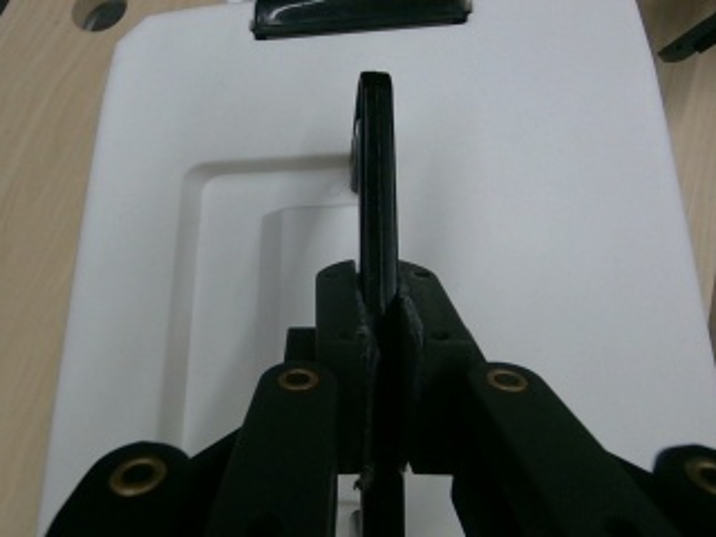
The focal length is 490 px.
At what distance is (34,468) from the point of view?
1.023ft

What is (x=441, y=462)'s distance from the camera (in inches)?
3.12

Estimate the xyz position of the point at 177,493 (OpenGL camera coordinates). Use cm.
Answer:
(-2.1, -2.6, -5.4)

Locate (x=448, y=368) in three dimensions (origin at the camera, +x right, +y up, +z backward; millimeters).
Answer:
(14, -16, -77)

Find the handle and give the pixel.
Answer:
(374, 166)

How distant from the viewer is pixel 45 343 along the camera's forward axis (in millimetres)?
334

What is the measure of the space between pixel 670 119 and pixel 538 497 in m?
0.401

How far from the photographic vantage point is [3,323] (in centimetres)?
33.9

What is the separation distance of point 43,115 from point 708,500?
1.533ft

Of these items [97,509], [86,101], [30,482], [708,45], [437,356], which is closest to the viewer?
[97,509]

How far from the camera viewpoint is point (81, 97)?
0.385 meters

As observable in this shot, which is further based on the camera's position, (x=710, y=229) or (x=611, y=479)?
(x=710, y=229)

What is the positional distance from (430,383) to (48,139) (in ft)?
1.367

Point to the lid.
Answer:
(549,224)

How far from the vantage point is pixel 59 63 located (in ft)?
1.296

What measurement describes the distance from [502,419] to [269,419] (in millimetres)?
30

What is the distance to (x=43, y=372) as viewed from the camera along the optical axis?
0.329m

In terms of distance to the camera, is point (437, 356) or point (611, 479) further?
point (437, 356)

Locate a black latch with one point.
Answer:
(361, 14)

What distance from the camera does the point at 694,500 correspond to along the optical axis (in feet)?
0.183
